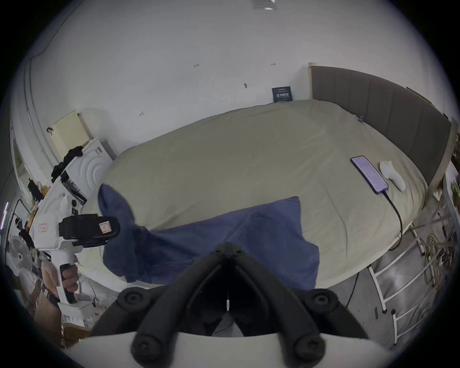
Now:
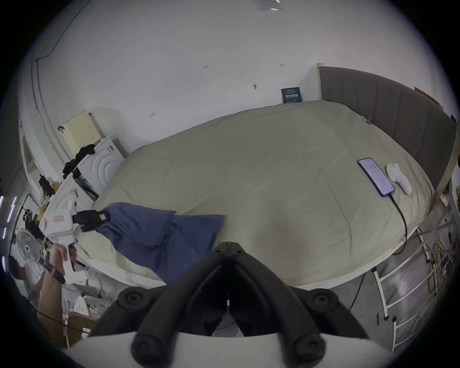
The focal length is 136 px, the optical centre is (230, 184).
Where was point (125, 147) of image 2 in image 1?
[113, 149]
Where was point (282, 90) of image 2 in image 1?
[273, 89]
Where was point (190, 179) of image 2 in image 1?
[180, 181]
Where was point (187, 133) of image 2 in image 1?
[177, 133]
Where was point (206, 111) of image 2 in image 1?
[195, 111]
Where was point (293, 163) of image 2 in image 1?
[285, 163]
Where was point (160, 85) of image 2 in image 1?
[149, 84]
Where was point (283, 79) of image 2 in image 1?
[274, 78]
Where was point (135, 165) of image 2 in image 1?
[124, 167]
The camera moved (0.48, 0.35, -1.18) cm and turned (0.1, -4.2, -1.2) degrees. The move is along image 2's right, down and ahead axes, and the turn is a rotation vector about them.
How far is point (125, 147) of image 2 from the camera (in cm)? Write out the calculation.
Match in image 1: (113, 149)
Lens distortion: too large to triangulate
Depth: about 131.8 cm
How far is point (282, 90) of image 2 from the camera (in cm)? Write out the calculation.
Match in image 1: (273, 89)
Lens distortion: too large to triangulate
Depth: about 93.6 cm
